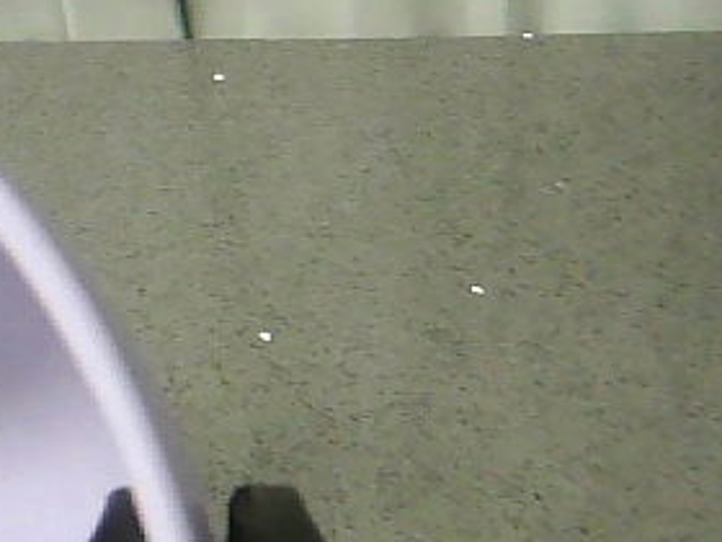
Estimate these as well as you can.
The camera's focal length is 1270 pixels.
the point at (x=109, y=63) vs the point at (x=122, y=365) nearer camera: the point at (x=122, y=365)
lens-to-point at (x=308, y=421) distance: 652 millimeters
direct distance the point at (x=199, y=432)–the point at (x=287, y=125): 273 millimeters
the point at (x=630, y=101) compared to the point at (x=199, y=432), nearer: the point at (x=199, y=432)
